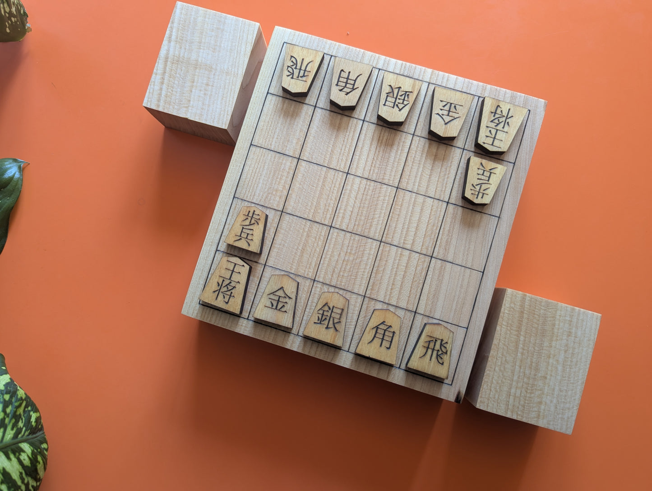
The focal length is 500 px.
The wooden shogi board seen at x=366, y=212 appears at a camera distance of 32.4cm.
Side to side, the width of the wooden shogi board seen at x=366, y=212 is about 21.5cm.
